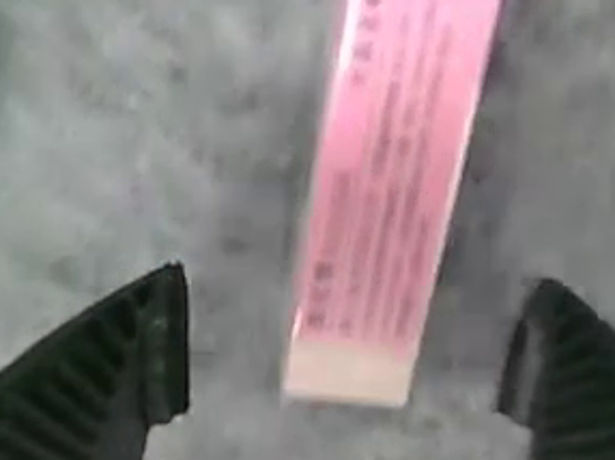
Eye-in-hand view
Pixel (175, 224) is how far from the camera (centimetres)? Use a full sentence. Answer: From where the picture was taken, pixel (175, 224) is about 12.7 centimeters away.
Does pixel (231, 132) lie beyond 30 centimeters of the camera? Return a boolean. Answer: False
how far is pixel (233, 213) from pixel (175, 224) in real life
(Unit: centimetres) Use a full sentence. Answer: In the real scene, pixel (175, 224) and pixel (233, 213) are separated by 0.8 centimeters, point to point.
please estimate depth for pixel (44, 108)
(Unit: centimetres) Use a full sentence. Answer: The distance between the lens and pixel (44, 108) is 12.0 centimeters.
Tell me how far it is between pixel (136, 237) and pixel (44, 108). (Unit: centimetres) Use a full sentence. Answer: Between pixel (136, 237) and pixel (44, 108), the distance is 2.1 centimeters.
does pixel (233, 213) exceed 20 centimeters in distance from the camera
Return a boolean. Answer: False
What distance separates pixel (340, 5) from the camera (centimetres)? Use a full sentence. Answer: The range from the camera to pixel (340, 5) is 11.0 centimeters.
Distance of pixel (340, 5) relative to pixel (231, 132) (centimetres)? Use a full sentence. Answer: As the crow flies, pixel (231, 132) to pixel (340, 5) is 2.2 centimeters.
